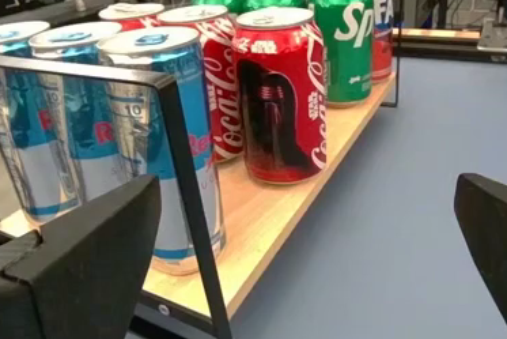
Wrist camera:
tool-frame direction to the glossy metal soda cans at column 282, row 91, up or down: down
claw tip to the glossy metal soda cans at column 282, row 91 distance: 0.195 metres
